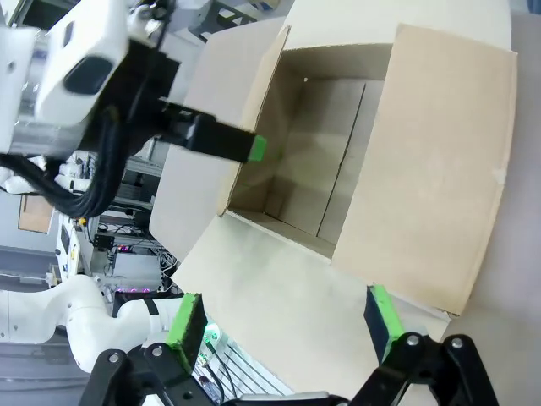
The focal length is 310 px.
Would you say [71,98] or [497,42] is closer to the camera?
[71,98]

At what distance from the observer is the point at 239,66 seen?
2.095 feet

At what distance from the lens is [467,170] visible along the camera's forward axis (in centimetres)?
21.0

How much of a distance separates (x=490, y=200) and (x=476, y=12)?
20.9 centimetres

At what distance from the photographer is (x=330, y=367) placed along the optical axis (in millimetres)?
253

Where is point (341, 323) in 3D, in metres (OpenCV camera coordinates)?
(0.065, 0.106, 0.269)

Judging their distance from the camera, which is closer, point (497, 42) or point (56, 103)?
point (56, 103)

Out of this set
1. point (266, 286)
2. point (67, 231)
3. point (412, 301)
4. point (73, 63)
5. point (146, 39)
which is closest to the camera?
point (73, 63)

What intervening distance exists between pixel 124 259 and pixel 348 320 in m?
2.20

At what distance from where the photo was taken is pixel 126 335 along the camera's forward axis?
549 mm

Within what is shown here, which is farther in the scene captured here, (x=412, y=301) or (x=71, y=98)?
(x=412, y=301)

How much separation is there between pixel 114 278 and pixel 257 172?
2005 millimetres

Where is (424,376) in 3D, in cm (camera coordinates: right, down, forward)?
(5.4, 5.9, 8.7)

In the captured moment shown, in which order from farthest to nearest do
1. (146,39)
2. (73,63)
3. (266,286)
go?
1. (266,286)
2. (146,39)
3. (73,63)

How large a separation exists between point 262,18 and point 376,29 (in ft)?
6.67

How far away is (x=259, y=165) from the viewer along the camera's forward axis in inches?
18.86

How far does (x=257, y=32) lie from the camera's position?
617mm

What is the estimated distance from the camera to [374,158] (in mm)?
246

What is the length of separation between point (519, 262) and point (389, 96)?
22.8 centimetres

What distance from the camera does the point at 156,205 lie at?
0.81 meters

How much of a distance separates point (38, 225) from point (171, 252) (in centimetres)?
245.0

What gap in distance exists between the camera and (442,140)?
0.721ft

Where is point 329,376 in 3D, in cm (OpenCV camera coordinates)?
(5.3, 15.2, 24.8)
